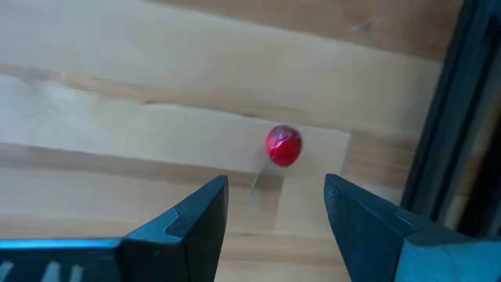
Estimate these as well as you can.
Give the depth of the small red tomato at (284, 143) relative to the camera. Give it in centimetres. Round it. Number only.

15

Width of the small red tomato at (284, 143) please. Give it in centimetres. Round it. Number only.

2

